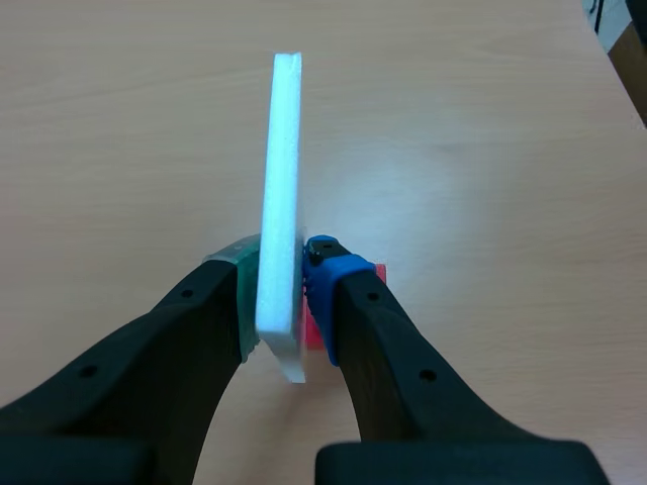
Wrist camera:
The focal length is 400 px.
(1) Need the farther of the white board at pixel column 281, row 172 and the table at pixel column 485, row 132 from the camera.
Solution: the table
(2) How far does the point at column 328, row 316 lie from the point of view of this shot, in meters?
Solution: about 0.105 m
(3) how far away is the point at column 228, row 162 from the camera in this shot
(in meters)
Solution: about 0.217 m
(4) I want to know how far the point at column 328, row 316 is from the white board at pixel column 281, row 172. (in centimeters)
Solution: about 4.0 cm
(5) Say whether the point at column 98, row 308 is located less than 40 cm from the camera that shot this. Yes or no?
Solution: yes
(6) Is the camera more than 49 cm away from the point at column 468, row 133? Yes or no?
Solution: no
